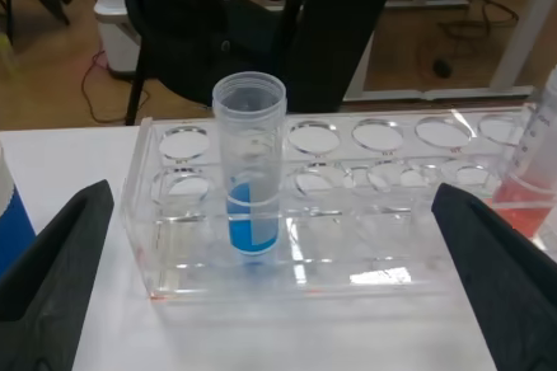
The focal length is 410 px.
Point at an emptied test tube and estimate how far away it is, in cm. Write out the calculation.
Pixel: (249, 101)
Opposite edges: (221, 163), (280, 163)
Size in the image = 280 - 221 = 59 px
Actual size ≈ 2.6 cm
Distance from the camera = focal length * actual size / size in the image = 410 * 2.6 / 59 = 18.1 cm
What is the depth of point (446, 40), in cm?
200.8
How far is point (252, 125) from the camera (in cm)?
16.4
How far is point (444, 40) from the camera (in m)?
2.009
